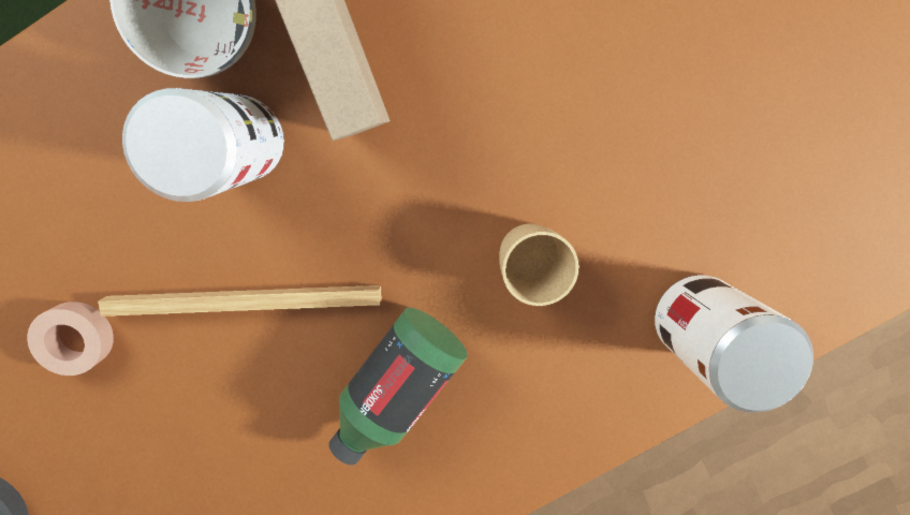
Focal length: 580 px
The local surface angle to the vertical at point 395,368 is 62 deg.
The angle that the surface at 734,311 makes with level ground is 90 deg.
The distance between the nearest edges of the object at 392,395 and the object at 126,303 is 20mm.
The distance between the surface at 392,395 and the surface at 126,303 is 231mm.
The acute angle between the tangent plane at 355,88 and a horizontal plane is 0 deg.
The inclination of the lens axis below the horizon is 76 deg.
